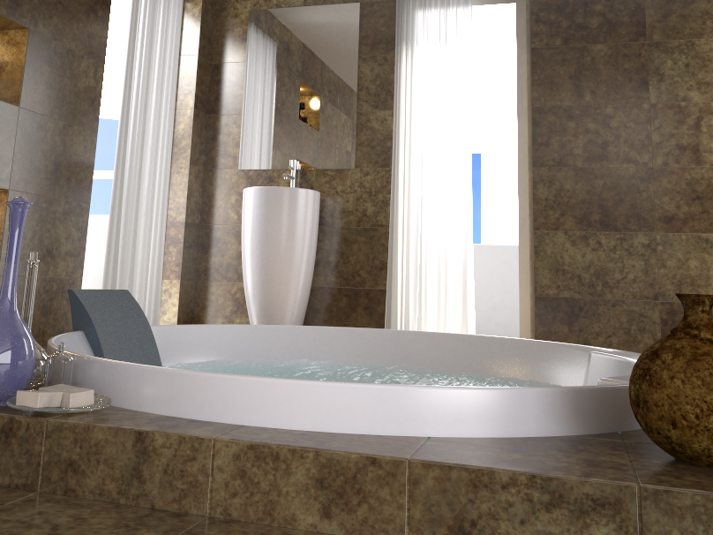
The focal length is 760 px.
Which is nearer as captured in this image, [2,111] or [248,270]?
[2,111]

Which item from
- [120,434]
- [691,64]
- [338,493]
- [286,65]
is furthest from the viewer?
[286,65]

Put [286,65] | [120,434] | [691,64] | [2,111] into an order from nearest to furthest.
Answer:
[120,434], [2,111], [691,64], [286,65]

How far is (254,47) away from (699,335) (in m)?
4.03

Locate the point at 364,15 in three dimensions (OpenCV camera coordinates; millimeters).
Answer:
(52, -1583, 4648)

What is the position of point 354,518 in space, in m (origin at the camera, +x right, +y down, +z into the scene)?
(-0.01, 0.38, 1.29)

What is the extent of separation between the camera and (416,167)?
449cm

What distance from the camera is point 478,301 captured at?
22.9 feet

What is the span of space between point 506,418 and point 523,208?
123 inches

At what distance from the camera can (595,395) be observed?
1.57 metres

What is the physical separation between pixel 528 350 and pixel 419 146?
190cm

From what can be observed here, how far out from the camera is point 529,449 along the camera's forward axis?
1387 mm

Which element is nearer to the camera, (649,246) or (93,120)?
(93,120)

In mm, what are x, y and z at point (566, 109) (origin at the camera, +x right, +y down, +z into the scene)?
(1205, -896, 4320)

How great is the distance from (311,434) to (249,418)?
0.43 feet

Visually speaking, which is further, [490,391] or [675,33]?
[675,33]

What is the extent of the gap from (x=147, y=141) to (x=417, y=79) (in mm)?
1635

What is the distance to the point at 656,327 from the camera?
419 cm

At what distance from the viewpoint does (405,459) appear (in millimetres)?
1275

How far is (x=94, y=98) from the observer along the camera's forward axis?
3.69 m

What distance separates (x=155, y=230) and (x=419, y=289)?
153cm

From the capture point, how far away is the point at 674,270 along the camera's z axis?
417 cm

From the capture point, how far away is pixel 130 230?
158 inches
